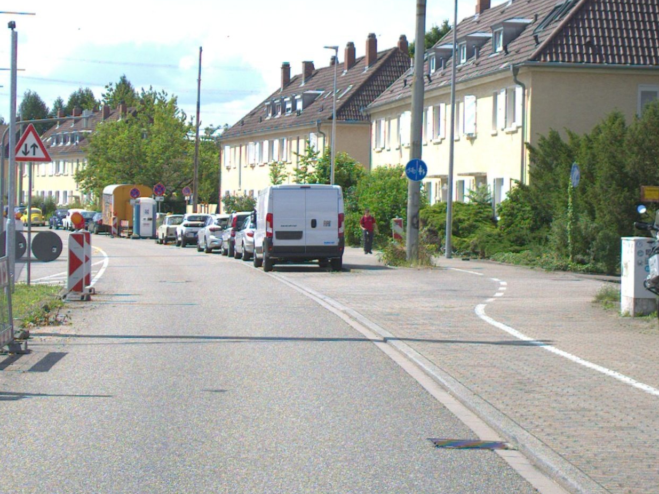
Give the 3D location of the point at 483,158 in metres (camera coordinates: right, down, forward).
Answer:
(5.52, -3.18, 66.08)

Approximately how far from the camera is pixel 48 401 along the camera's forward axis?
1496 centimetres

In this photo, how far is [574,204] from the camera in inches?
2039

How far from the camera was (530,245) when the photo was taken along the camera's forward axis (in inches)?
2120

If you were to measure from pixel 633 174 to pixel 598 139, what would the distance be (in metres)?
3.75

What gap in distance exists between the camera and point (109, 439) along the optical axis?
1225 centimetres

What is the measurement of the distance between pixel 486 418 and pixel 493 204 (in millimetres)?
48491

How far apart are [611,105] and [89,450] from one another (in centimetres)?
4795

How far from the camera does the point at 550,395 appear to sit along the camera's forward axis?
15.3 m

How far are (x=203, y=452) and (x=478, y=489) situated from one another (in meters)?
2.09

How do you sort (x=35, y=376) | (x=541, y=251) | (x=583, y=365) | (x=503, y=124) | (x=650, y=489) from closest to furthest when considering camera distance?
1. (x=650, y=489)
2. (x=35, y=376)
3. (x=583, y=365)
4. (x=541, y=251)
5. (x=503, y=124)

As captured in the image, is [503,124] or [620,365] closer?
[620,365]

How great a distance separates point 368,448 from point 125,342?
10469 mm

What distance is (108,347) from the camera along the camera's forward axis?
69.0 ft

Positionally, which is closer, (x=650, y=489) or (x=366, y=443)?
(x=650, y=489)

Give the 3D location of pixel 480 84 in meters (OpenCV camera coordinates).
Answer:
(5.41, -5.81, 65.78)

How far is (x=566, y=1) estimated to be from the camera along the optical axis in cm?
6566

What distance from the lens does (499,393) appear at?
49.9 ft

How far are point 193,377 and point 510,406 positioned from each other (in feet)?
12.4

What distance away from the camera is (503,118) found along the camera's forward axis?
208 ft

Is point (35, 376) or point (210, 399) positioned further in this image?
point (35, 376)

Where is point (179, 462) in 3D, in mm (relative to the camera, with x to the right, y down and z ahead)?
(-911, 1299, 11061)

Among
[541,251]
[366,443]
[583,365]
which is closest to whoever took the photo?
[366,443]
